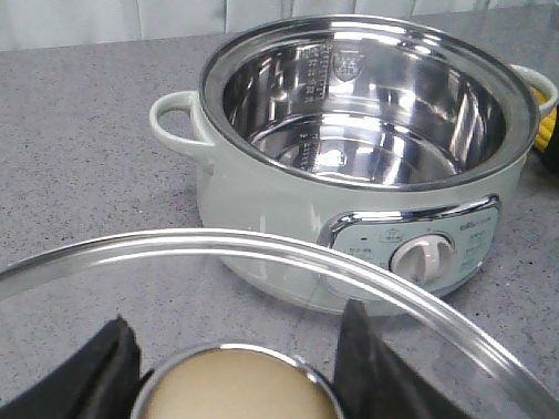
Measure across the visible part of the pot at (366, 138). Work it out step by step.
Physical size ≈ 21.7 cm
Edge pixels: (197, 91), (516, 186)
Size in pixels = √((516 - 197)² + (186 - 91)²) = 333 px
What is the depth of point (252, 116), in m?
0.463
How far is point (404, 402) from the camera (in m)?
0.088
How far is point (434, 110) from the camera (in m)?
0.458
